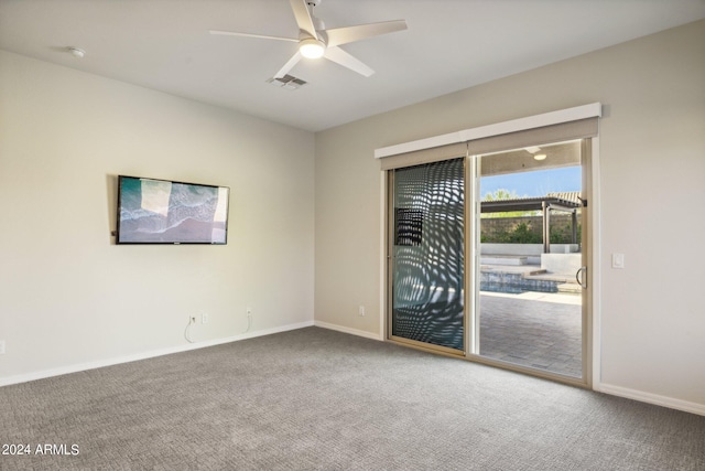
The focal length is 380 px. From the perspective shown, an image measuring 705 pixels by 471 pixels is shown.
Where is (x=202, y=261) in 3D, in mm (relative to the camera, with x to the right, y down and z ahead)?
(-1816, 319, 4633)

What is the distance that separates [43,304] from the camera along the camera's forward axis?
139 inches

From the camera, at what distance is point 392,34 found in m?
3.09

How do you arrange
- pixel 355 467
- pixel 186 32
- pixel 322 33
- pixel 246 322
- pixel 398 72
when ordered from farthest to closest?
1. pixel 246 322
2. pixel 398 72
3. pixel 186 32
4. pixel 322 33
5. pixel 355 467

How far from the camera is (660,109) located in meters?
3.03

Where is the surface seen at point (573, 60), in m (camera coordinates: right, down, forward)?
(1.99, -1.58, 3.45)

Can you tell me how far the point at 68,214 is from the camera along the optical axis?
3670 millimetres

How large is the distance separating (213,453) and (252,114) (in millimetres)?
4043

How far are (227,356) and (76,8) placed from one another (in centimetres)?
335

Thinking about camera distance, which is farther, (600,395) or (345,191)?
(345,191)

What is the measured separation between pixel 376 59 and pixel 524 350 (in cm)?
351

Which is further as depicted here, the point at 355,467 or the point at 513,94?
the point at 513,94

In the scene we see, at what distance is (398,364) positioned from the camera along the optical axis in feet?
13.0

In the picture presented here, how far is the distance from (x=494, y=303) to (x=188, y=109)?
19.5 feet

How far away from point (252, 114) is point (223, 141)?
57 cm

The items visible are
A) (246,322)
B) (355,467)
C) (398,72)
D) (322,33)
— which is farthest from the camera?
(246,322)

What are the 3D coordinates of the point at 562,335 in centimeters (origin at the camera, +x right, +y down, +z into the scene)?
(269, 129, 492)

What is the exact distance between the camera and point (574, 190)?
11.8 feet

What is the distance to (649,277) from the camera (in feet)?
10.0

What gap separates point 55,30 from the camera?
9.96ft

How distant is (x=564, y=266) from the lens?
419 cm

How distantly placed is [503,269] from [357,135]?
352 centimetres

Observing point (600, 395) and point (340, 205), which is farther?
point (340, 205)
